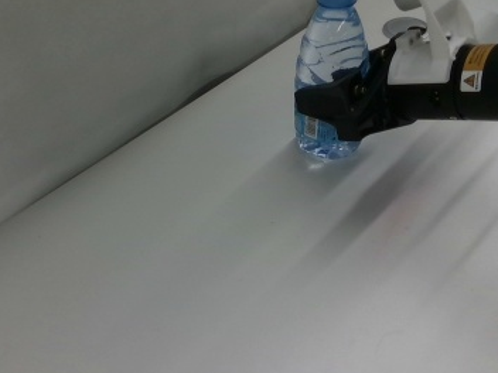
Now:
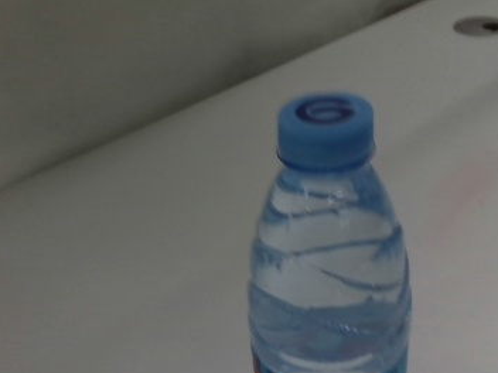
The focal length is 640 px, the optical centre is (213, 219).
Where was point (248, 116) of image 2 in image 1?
[214, 132]
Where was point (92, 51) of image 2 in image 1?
[78, 94]
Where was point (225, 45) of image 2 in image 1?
[186, 61]
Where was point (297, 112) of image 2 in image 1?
moved
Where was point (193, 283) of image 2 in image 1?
[191, 301]
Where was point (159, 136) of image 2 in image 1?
[139, 155]
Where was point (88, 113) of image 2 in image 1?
[77, 143]
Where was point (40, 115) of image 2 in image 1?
[38, 153]
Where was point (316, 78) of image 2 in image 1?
[268, 89]
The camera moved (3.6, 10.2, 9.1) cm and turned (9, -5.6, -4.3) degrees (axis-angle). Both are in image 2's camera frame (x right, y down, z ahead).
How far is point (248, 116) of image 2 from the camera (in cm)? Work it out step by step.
Match in image 1: (214, 132)
Lens distortion: small
With the camera's turn undone = (214, 132) rotated by (-9, 5.6, 4.3) degrees = (279, 236)
Shift in y = 236 - 116 = 120 px
Pixels from centre = 236 - 219 = 17 px
Depth = (focal length × move down - pixels from centre × move ahead) / shift = (640 × 10.2 - 17 × 9.1) / 120 = (6528 - 154.7) / 120 = 6373.3 / 120 = 53.1 cm
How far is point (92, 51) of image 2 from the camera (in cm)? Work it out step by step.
Match in image 1: (78, 94)
Lens distortion: small
With the camera's turn undone = (78, 94) rotated by (-9, 5.6, 4.3) degrees = (150, 190)
Shift in y = 190 - 51 = 139 px
Pixels from centre = 190 - 219 = -29 px
Depth = (focal length × move down - pixels from centre × move ahead) / shift = (640 × 10.2 - (-29) × 9.1) / 139 = (6528 - (-263.9)) / 139 = 6791.9 / 139 = 48.9 cm
